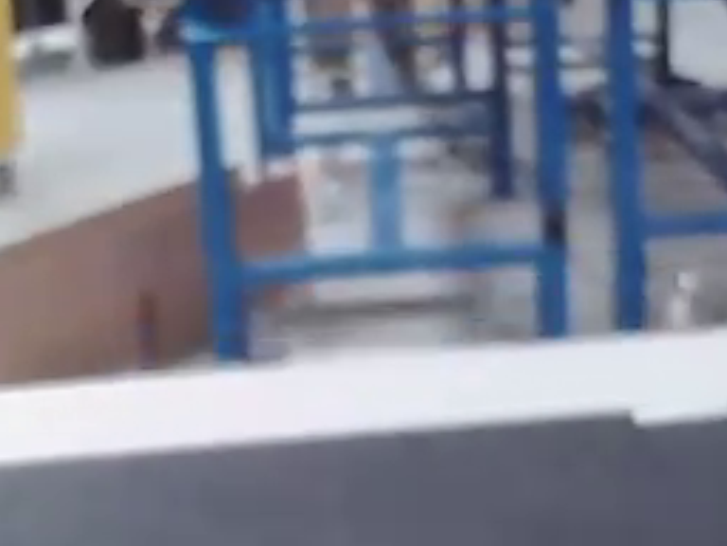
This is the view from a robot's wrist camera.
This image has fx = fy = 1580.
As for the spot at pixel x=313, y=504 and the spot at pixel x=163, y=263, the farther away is the spot at pixel x=163, y=263.
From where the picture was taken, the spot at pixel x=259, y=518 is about 0.90m away.
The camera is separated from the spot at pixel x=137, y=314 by 3.73m.
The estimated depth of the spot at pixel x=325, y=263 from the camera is 3.78m.
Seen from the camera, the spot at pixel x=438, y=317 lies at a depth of 3.87m.
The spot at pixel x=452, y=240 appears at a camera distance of 4.16m.
